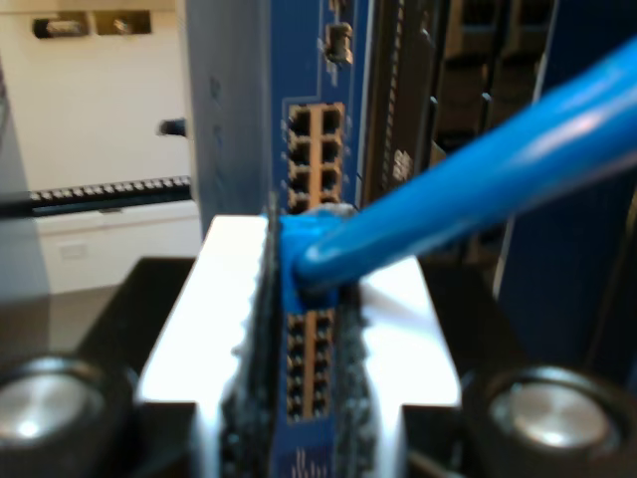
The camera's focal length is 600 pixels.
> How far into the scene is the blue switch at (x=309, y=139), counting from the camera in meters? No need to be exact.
About 0.3 m
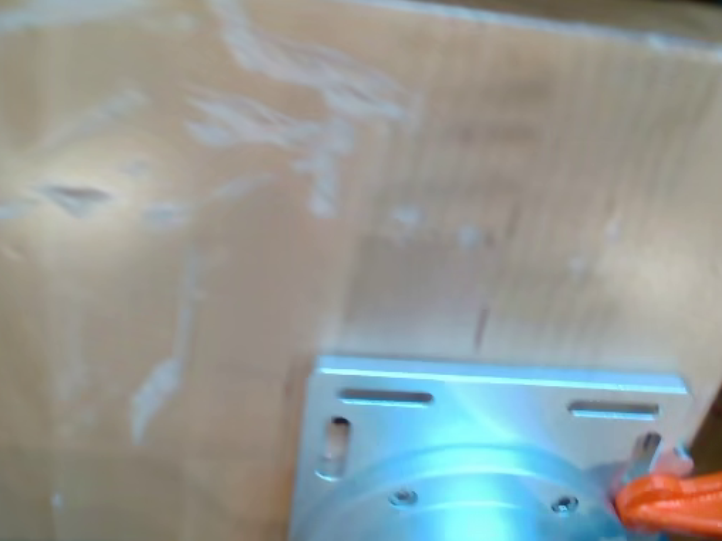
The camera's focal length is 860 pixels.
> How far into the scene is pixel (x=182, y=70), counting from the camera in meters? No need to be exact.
About 0.2 m
